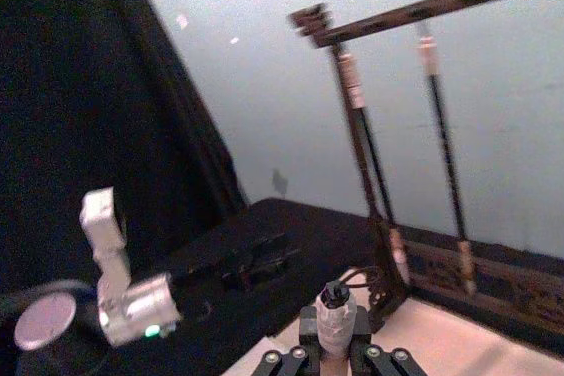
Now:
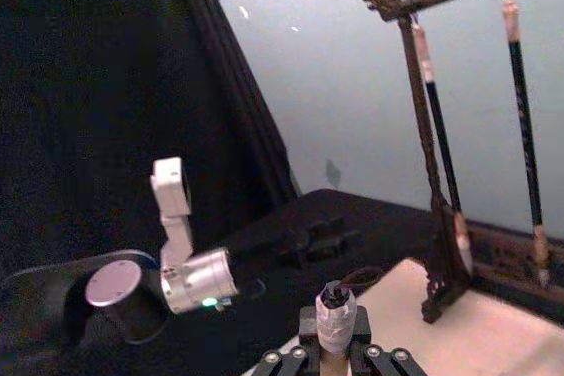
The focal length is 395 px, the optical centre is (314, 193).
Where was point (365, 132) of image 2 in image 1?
[308, 143]
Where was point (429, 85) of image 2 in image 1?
[359, 111]
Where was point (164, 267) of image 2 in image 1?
[101, 299]
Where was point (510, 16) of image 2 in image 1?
[426, 52]
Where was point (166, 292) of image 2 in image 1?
[104, 325]
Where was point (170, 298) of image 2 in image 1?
[109, 330]
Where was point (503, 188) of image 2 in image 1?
[438, 197]
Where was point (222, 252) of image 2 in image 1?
[163, 278]
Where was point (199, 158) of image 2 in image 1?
[140, 172]
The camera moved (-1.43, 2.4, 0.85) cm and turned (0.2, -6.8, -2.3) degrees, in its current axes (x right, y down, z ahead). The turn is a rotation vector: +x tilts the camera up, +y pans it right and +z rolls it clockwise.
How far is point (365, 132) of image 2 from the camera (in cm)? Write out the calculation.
Same point in image 1: (308, 143)
Lens distortion: small
Corrected for the turn = (308, 143) rotated by (-0.2, 6.8, 2.3) degrees = (357, 145)
Shift in y = 145 - 132 = 13 px
Pixels from centre = 145 - 193 = -48 px
Depth = (focal length * move down - pixels from centre * move ahead) / shift = (395 * 2.4 - (-48) * 0.85) / 13 = (948 - (-40.8)) / 13 = 988.8 / 13 = 76.1 cm
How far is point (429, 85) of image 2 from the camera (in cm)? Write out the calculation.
Same point in image 1: (359, 111)
Lens distortion: small
Corrected for the turn = (359, 111) rotated by (-0.2, 6.8, 2.3) degrees = (411, 114)
Shift in y = 114 - 85 = 29 px
Pixels from centre = 114 - 193 = -79 px
Depth = (focal length * move down - pixels from centre * move ahead) / shift = (395 * 2.4 - (-79) * 0.85) / 29 = (948 - (-67.15)) / 29 = 1015.15 / 29 = 35.0 cm
